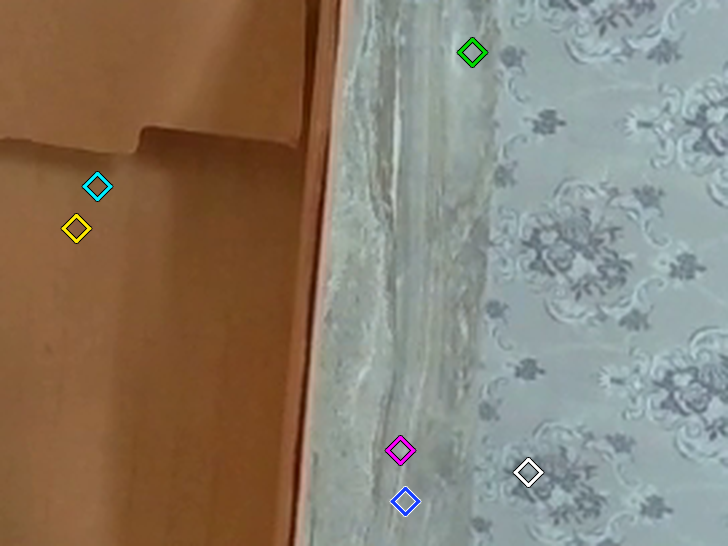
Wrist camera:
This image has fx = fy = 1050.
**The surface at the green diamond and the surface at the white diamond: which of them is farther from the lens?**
The surface at the white diamond

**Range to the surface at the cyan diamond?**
0.111 m

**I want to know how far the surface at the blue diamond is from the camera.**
0.422 m

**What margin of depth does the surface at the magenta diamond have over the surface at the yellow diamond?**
0.297 m

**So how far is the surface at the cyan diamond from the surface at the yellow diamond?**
0.005 m

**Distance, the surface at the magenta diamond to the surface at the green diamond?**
0.158 m

